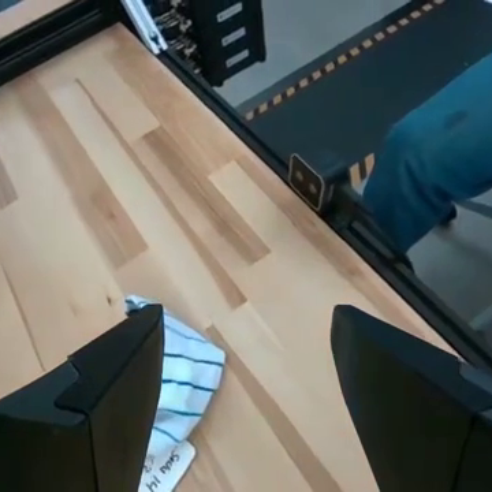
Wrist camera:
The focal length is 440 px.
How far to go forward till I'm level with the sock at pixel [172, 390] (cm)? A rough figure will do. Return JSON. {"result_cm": 16}
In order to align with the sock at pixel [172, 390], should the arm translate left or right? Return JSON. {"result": "left"}
